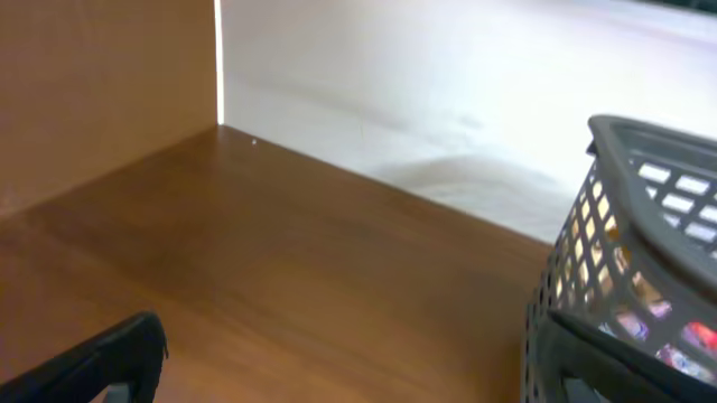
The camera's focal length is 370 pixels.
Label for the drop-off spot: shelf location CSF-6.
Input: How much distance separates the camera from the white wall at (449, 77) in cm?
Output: 59.4
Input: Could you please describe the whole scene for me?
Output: A brown wooden surface fills most of the view, with a white wall behind it and a brown panel on the left. On the right stands a dark grey plastic basket with a grid of holes, through which some colourful items can be glimpsed. Two dark gripper fingers show at the lower left and lower right edges.
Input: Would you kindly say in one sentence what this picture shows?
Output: The picture shows a mostly bare brown surface against a white wall, with a dark perforated basket on the right and gripper fingers at the lower edges.
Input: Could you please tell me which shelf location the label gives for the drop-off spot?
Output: The label gives shelf location CSF-6.
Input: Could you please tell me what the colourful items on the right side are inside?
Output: A dark grey perforated basket.
